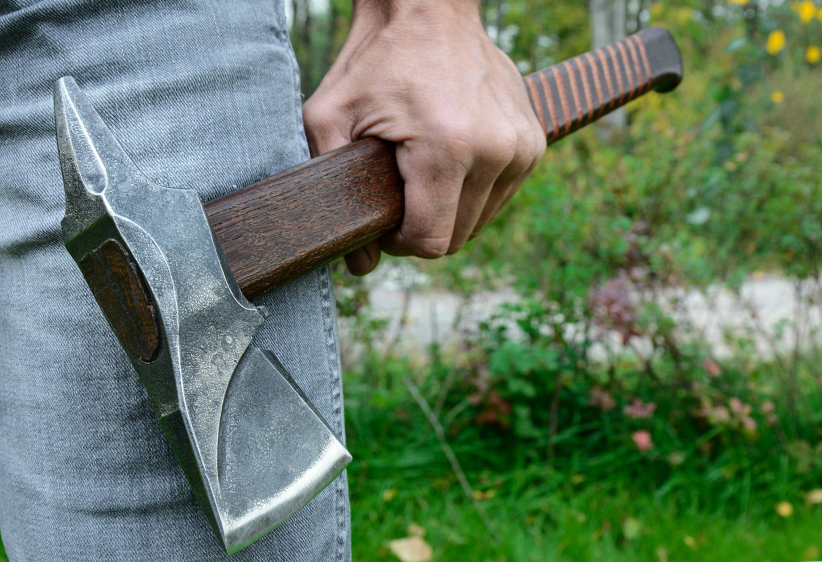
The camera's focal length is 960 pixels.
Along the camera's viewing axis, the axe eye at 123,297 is 40.6 centimeters out.
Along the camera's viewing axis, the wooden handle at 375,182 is 51.0 centimeters out.
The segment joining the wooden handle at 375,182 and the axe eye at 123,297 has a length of 15.8 centimeters.
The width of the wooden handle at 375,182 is 4.0 centimeters.
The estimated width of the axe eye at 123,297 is 2.1 centimeters.
